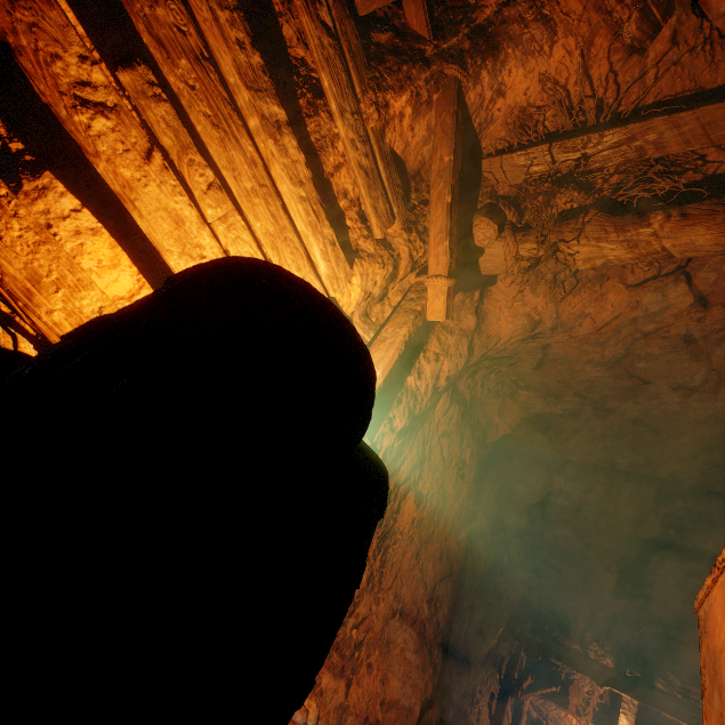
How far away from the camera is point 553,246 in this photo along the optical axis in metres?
3.05

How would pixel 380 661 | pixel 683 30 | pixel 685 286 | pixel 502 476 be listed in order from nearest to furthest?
pixel 683 30, pixel 685 286, pixel 380 661, pixel 502 476

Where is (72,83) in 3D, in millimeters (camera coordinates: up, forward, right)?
(941, 1235, -979)

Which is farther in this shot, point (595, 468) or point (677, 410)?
point (595, 468)

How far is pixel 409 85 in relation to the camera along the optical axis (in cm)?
264

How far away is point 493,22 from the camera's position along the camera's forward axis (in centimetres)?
263

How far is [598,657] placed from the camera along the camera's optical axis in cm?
803

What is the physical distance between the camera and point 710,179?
2.97 m

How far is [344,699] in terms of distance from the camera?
345 centimetres

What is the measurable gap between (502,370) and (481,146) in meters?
3.03

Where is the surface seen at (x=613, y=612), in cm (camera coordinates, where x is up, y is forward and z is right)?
(-518, 757, 521)

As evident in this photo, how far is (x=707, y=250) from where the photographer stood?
2.60m

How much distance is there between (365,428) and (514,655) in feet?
33.0

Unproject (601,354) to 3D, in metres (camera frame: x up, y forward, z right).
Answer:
(0.10, 4.45, 2.91)

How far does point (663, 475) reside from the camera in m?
5.51

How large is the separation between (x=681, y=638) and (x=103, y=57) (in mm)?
11106

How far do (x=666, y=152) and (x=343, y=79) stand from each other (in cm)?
241

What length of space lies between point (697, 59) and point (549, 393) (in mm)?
3884

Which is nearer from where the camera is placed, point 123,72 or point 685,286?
point 123,72

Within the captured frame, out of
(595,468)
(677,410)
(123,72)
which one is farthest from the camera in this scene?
(595,468)

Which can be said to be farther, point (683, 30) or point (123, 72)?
point (683, 30)

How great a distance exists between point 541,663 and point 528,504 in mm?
5180

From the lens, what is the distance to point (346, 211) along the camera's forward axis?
272 centimetres
